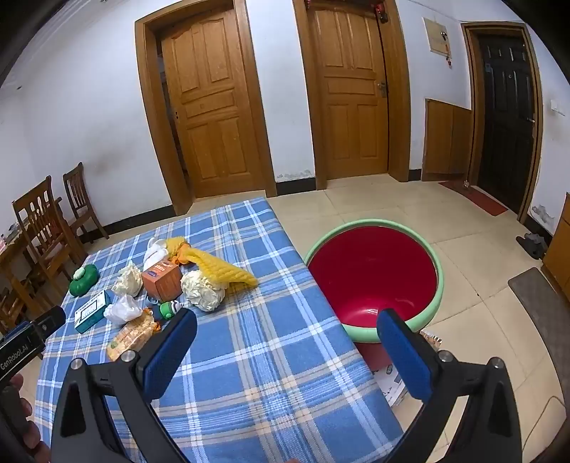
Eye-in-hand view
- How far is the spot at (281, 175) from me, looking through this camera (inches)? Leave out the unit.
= 71.1
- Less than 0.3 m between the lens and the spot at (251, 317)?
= yes
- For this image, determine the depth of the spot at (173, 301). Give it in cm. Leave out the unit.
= 26.4
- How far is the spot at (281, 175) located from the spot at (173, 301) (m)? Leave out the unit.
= 1.693
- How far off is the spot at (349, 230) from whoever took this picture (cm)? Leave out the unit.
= 41.3
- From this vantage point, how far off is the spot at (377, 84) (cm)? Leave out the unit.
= 154.3
